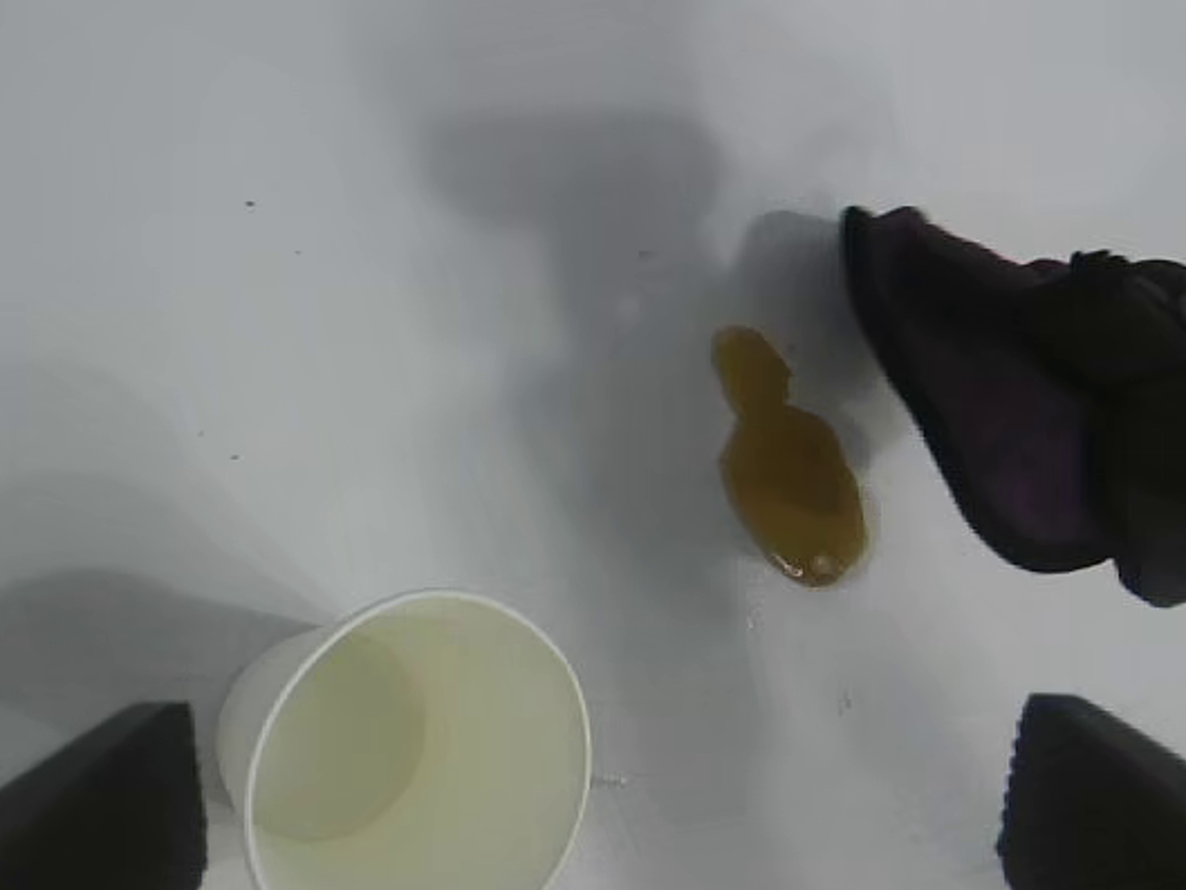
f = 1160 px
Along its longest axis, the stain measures 8.9 centimetres.
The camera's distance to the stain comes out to 37.0 centimetres.
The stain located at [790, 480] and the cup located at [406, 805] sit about 15.6 centimetres from each other.
